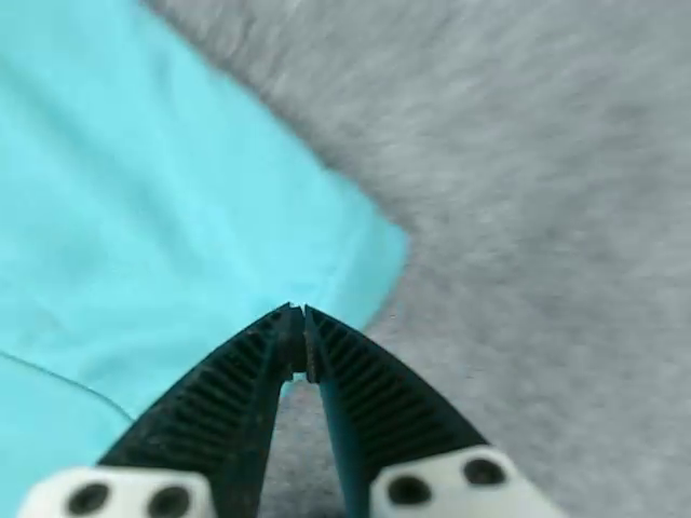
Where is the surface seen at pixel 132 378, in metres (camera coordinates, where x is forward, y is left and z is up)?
(0.192, 0.081, -0.049)

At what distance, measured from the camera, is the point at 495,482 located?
0.077 metres

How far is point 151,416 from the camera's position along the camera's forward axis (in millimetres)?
90

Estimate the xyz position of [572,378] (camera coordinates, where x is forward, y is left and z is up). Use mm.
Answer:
(241, -114, -62)

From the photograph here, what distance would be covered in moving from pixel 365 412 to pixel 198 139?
0.399ft

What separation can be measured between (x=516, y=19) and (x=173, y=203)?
145 millimetres

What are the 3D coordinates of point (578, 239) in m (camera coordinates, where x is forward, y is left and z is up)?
(0.222, -0.107, 0.006)

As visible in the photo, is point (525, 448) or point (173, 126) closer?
point (173, 126)

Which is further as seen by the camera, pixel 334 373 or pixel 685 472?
pixel 685 472

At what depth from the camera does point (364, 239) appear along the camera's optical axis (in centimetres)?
19.7

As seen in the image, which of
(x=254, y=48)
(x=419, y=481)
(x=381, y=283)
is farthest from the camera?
(x=381, y=283)

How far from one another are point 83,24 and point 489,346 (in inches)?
7.96

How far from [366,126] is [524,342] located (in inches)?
4.91

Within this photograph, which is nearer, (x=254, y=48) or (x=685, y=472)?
(x=254, y=48)

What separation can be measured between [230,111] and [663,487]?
308 millimetres

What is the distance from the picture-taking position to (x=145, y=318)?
0.187 meters

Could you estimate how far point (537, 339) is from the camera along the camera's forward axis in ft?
0.754

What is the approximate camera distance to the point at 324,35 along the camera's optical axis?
6.85 inches

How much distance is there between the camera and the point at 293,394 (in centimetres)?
21.0

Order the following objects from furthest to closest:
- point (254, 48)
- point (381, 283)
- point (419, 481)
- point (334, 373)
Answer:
point (381, 283)
point (254, 48)
point (334, 373)
point (419, 481)

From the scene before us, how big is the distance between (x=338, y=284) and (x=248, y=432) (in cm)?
11.5

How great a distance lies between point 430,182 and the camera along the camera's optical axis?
197 millimetres

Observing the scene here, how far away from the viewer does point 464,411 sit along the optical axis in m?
0.231
